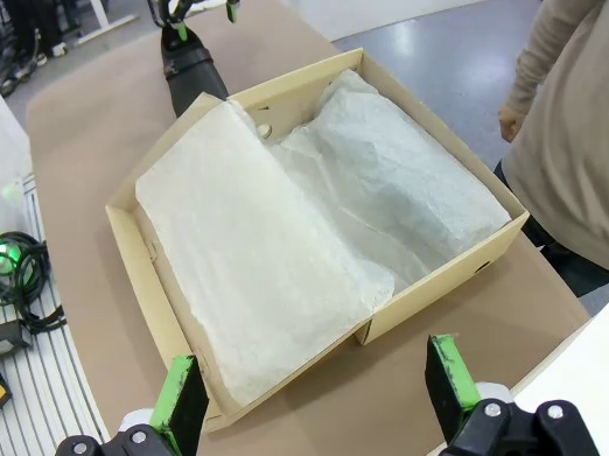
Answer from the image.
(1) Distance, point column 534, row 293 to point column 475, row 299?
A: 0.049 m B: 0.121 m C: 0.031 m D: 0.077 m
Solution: D
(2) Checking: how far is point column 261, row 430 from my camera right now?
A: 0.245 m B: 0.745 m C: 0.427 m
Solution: C
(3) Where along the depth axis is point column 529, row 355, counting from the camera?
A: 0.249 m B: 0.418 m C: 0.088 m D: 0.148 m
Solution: B
